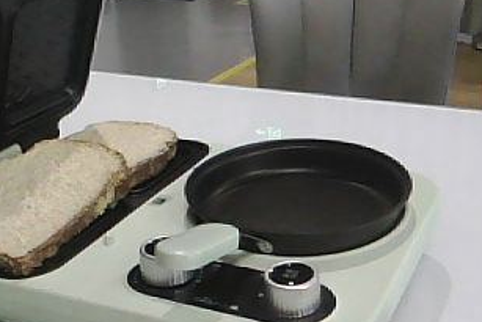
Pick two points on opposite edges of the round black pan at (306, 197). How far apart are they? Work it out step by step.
True size ~ 15.6 cm
Edge pixels: (187, 197), (407, 197)
Size in pixels = 407 - 187 = 220 px
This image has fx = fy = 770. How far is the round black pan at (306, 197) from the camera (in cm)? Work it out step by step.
Distance = focal length * true size / size in pixels = 770 * 15.6 / 220 = 54.6 cm
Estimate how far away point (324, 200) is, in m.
0.58
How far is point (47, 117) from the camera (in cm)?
62.8
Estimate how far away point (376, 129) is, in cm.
87.3
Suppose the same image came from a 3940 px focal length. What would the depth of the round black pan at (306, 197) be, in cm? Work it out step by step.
Distance = focal length * true size / size in pixels = 3940 * 15.6 / 220 = 279.4 cm
